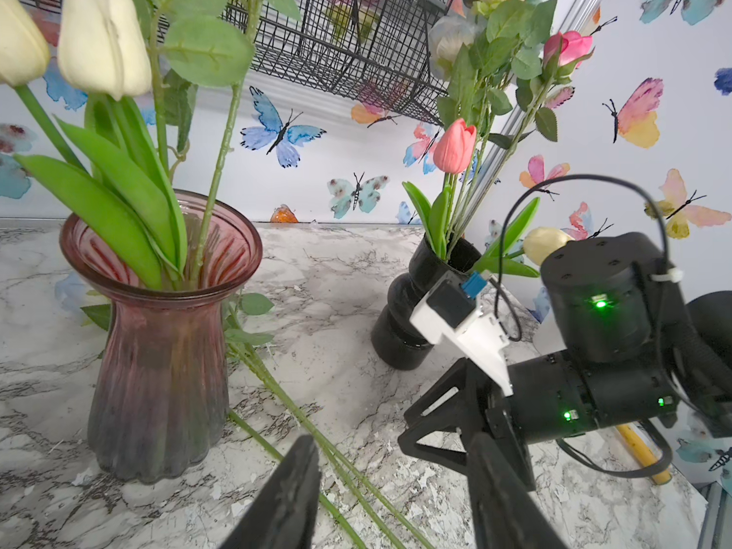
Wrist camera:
Input: If the arm must approach the cream tulip at (x=102, y=49) from the side without crossing over the black vase at (x=400, y=345) in the image, should it come from the right or left?
Output: left
Input: If two balls were rolled at equal speed straight from the camera, one to the black vase at (x=400, y=345) and one to the cream tulip at (x=102, y=49), which object would be hit later, the black vase at (x=400, y=345) or the cream tulip at (x=102, y=49)?
Output: the black vase
Input: If the black vase at (x=400, y=345) rolls and bumps the cream tulip at (x=102, y=49), does the cream tulip at (x=102, y=49) get pushed left or right as the camera sees it?
Output: left
